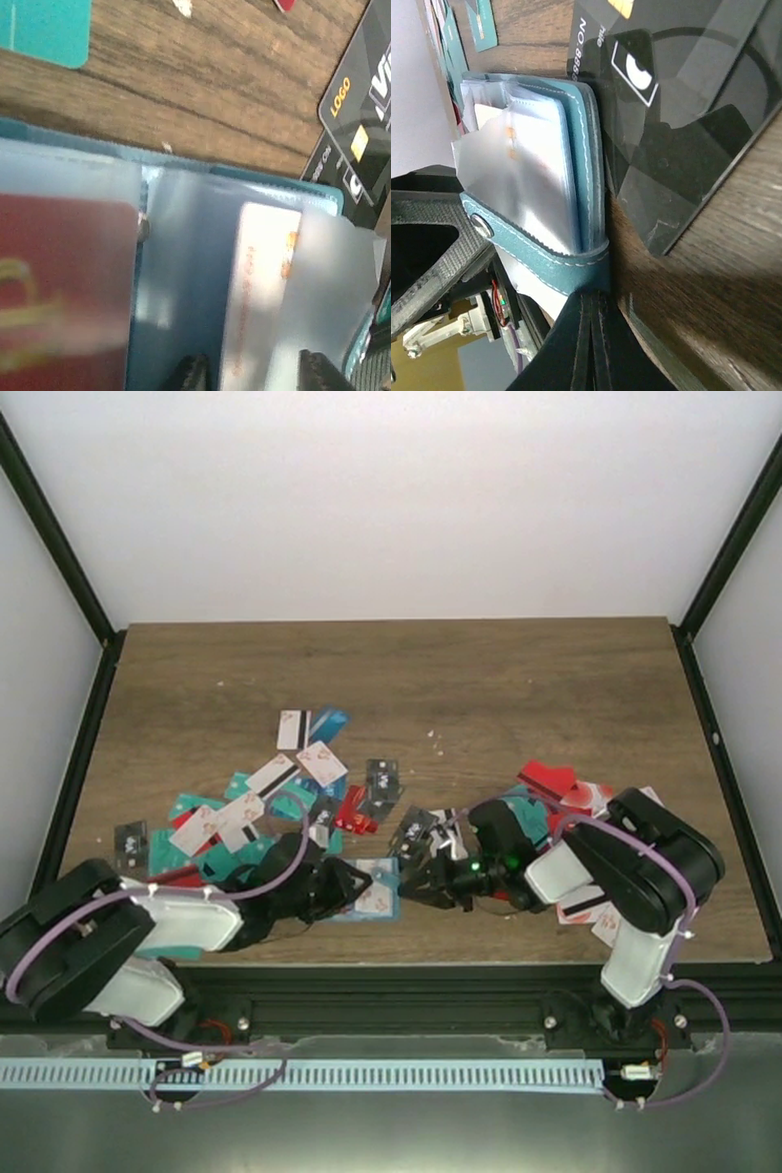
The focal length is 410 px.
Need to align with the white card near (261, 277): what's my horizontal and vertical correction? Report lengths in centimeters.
Right: 0.1 cm, up: 2.5 cm
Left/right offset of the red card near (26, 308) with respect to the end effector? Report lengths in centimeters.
Left: 3.5 cm
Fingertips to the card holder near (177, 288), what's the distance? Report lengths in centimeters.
2.9 cm
